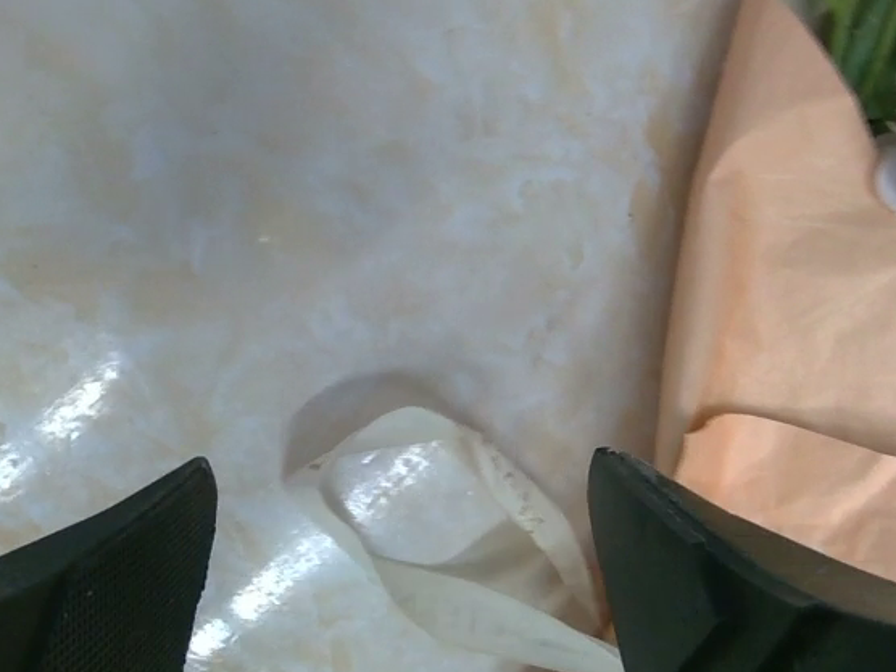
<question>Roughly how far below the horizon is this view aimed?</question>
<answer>approximately 68 degrees</answer>
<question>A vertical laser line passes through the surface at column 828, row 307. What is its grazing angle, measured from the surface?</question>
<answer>approximately 65 degrees</answer>
